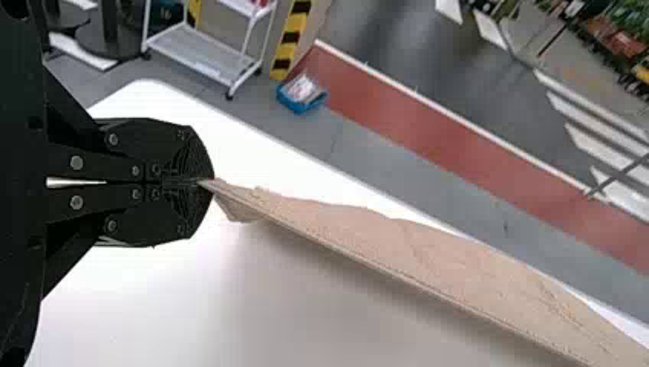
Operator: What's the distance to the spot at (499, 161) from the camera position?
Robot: 2.74 meters
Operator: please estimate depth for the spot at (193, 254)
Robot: 0.39 meters
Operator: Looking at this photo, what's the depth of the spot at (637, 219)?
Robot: 3.08 meters
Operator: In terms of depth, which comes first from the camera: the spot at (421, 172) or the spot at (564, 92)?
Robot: The spot at (421, 172)
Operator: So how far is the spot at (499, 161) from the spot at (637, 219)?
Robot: 1.61 meters
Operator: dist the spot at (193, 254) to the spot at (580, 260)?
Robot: 2.67 meters
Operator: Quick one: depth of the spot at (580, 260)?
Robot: 2.22 meters
